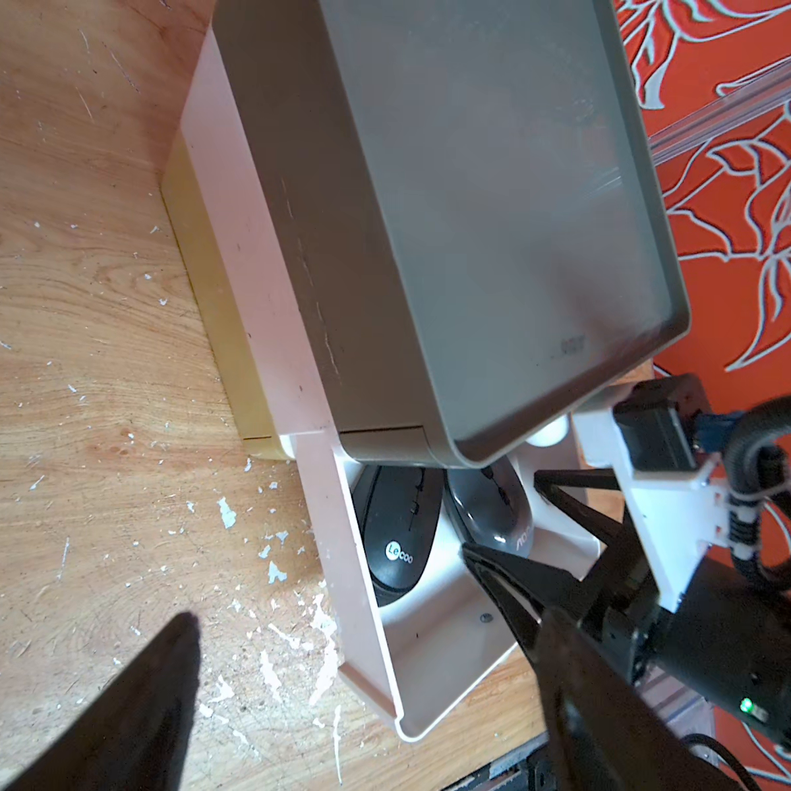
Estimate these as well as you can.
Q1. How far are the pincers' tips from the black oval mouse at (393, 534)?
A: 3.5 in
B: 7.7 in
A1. B

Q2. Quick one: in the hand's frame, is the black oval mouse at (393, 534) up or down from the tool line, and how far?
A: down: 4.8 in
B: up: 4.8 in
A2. A

